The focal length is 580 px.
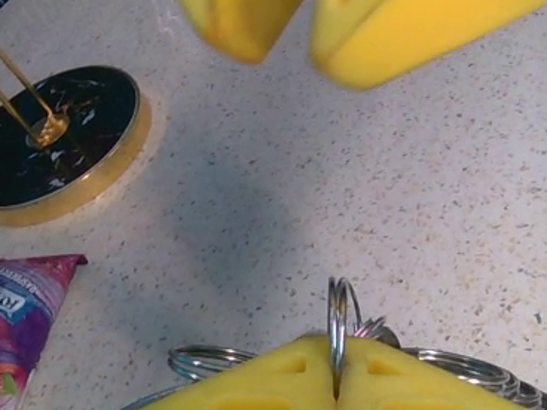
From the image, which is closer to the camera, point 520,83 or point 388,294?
point 388,294

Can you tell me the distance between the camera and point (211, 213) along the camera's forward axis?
38.7cm

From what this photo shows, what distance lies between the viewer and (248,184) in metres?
0.393

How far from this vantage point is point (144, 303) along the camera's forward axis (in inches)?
14.20

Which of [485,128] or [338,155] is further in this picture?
[338,155]

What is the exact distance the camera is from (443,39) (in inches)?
3.29

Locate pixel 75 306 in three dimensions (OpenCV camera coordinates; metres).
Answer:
(-0.122, 0.062, 0.377)

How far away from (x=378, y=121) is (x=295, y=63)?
10.3cm

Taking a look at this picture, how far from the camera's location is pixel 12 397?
335 mm

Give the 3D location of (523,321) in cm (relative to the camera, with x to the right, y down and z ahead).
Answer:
(12.3, 5.7, 27.8)

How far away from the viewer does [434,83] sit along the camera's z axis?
0.394 metres

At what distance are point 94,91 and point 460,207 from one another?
31.2 centimetres

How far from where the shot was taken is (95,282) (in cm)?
38.3

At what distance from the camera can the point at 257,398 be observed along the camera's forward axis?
75 mm

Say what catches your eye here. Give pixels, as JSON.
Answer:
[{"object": "thin grey metal wire keyring", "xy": [332, 311]}]

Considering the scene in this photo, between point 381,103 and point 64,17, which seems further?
point 64,17

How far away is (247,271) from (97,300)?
98 mm

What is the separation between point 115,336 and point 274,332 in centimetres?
9.8
